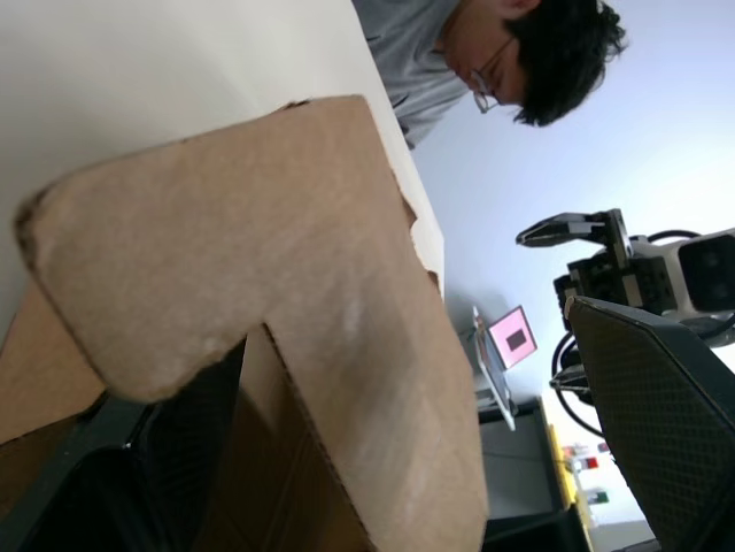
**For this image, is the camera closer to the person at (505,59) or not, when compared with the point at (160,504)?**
Nope.

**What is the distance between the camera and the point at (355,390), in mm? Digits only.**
74

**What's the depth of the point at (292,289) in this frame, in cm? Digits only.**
6.6

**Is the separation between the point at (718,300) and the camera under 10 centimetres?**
Nope.

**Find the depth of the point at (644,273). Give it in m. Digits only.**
0.261

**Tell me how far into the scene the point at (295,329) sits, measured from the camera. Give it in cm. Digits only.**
6.6

